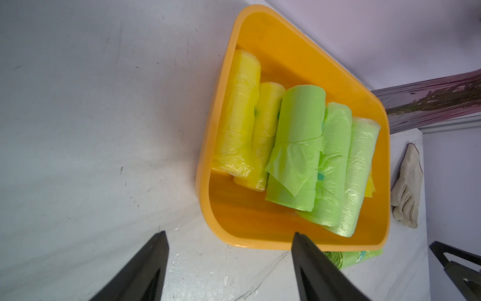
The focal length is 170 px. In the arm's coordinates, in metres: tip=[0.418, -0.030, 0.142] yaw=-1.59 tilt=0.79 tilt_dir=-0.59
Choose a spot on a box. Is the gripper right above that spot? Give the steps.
Box: pixel (206, 156)
Spot straight below the gripper: (207, 223)
Gap right in the image ≈ -0.004 m
Gap up in the image ≈ 0.053 m
Image right, in the arm's axes = (cos(yaw), sin(yaw)) = (cos(-1.59), sin(-1.59)) = (-0.019, -1.000)
Image up, in the arm's axes = (-sin(yaw), cos(yaw)) = (1.000, -0.019)
Move = gap right × image right + gap up × image up = -0.004 × (-0.019, -1.000) + 0.053 × (1.000, -0.019) = (0.053, 0.003) m
New position = tip + move = (0.418, -0.030) + (0.053, 0.003) = (0.471, -0.027) m
Length of the move = √(0.053² + 0.003²) = 0.053 m
Lined up (within 0.02 m)? 0.053 ≥ 0.02, so no
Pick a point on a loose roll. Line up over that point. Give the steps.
Loose roll: pixel (348, 256)
Spot straight below the gripper: (207, 223)
Gap right in the image ≈ 0.239 m
Gap up in the image ≈ -0.076 m
Image right, in the arm's axes = (cos(yaw), sin(yaw)) = (cos(-1.59), sin(-1.59)) = (-0.019, -1.000)
Image up, in the arm's axes = (-sin(yaw), cos(yaw)) = (1.000, -0.019)
Move = gap right × image right + gap up × image up = 0.239 × (-0.019, -1.000) + (-0.076) × (1.000, -0.019) = (-0.081, -0.238) m
New position = tip + move = (0.418, -0.030) + (-0.081, -0.238) = (0.337, -0.268) m
Length of the move = √((-0.081)² + (-0.238)²) = 0.251 m
Lined up before the move (within 0.02 m)? 0.251 ≥ 0.02, so no
